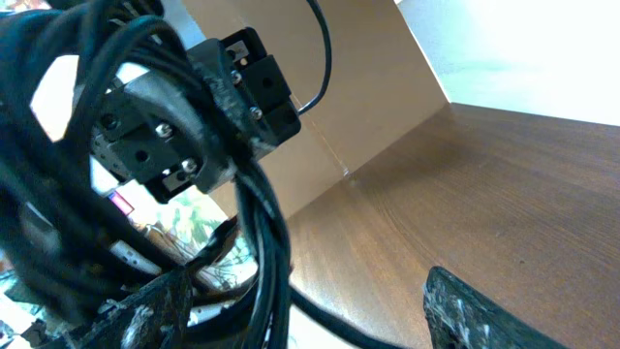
Depth-wise, which is further back, the spot at pixel [447, 138] or the spot at pixel [312, 165]?
spot at pixel [312, 165]
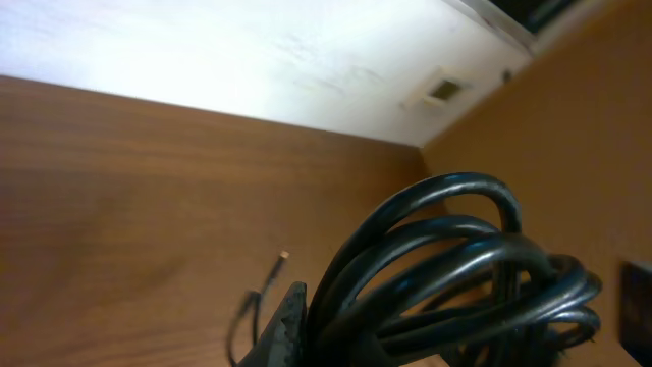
Depth-wise, which is further back, the spot at pixel [54, 293] or the spot at pixel [263, 160]?
spot at pixel [263, 160]
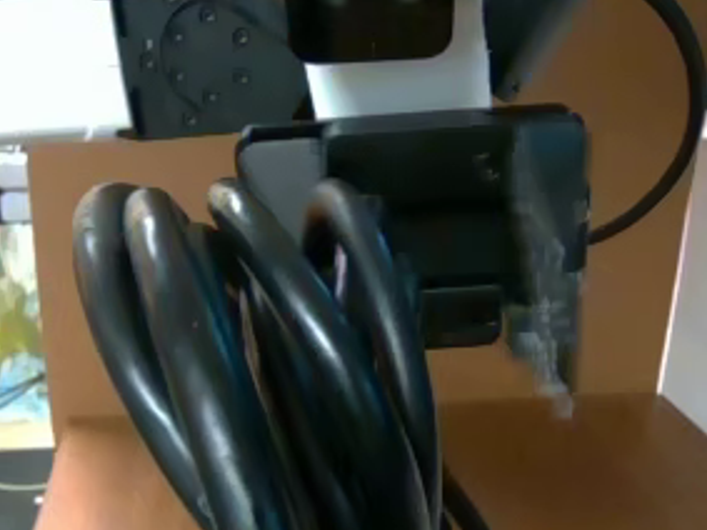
Depth-wise, which is further back, the spot at pixel [410, 198] or the spot at pixel [645, 276]?
spot at pixel [645, 276]
